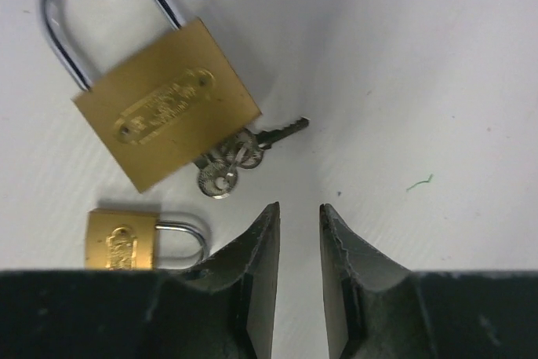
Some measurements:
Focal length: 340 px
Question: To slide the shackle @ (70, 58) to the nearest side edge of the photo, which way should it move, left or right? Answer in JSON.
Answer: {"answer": "left"}

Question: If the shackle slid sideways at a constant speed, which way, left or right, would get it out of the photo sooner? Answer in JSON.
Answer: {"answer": "left"}

